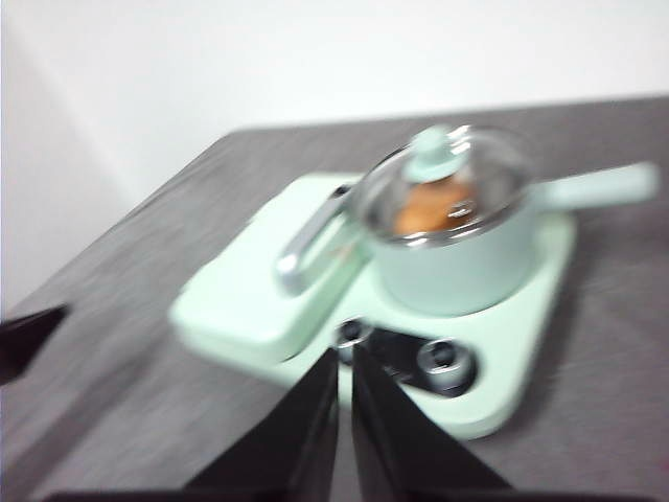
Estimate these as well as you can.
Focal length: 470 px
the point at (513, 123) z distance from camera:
71.8 centimetres
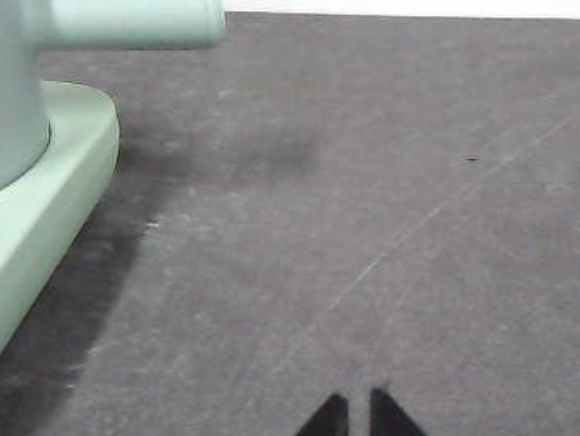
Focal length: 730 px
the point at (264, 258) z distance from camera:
36.1 centimetres
